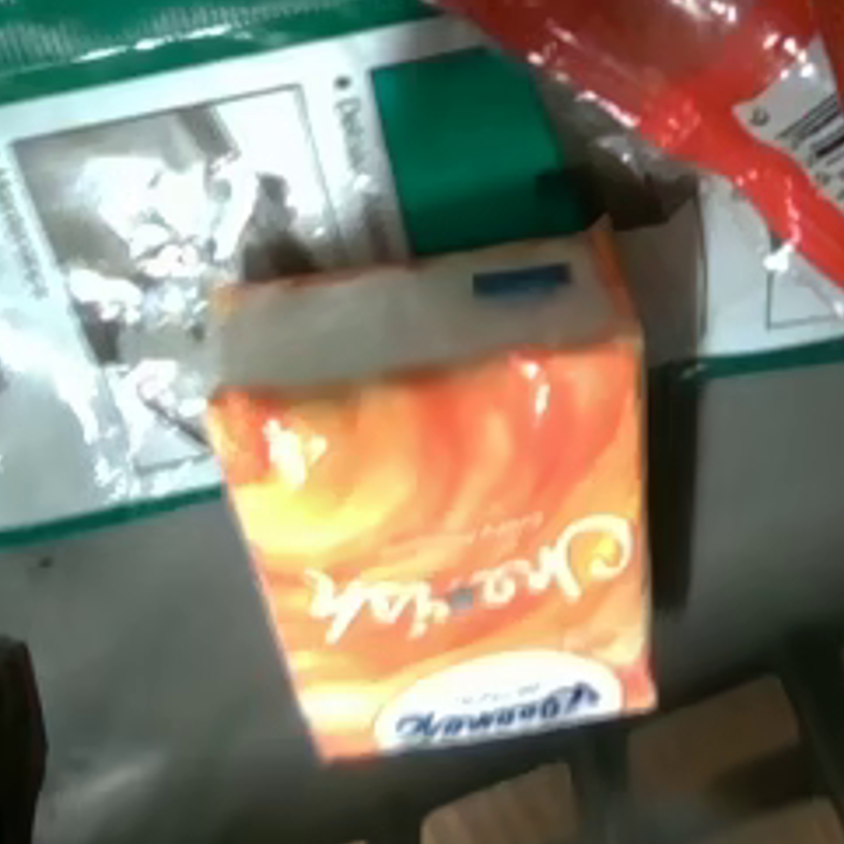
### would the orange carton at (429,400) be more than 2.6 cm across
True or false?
true

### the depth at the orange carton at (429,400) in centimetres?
about 12.8 cm

